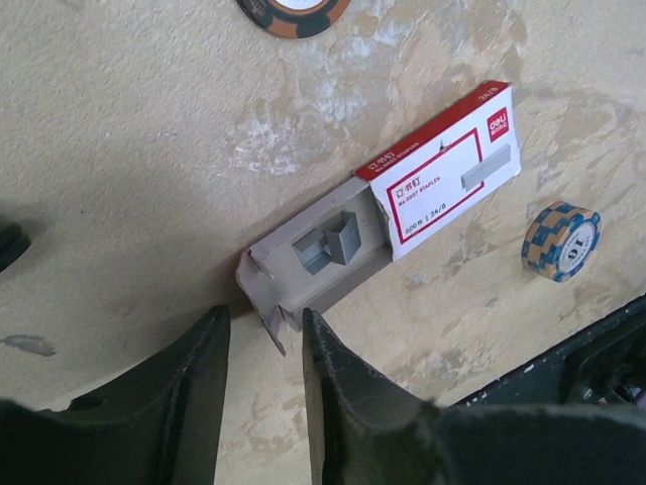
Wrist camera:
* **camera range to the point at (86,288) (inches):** 4.6
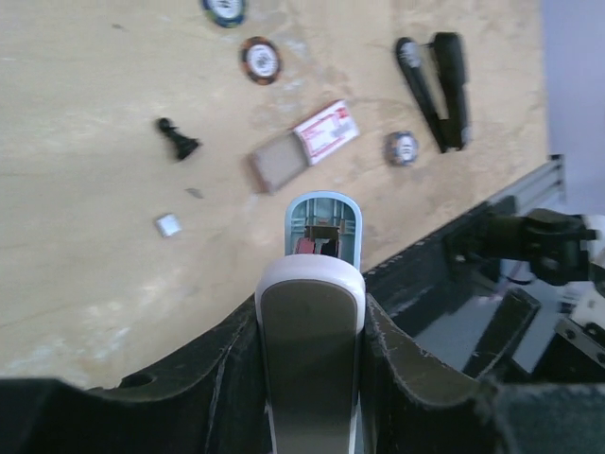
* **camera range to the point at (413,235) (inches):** 19.6
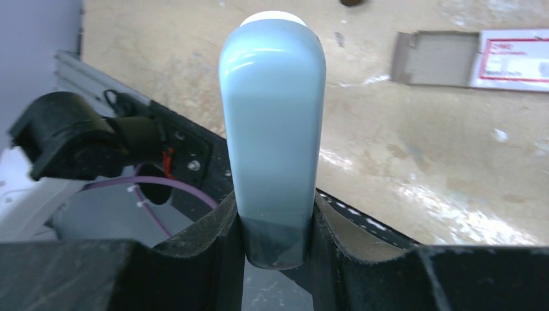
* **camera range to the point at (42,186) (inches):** 10.7
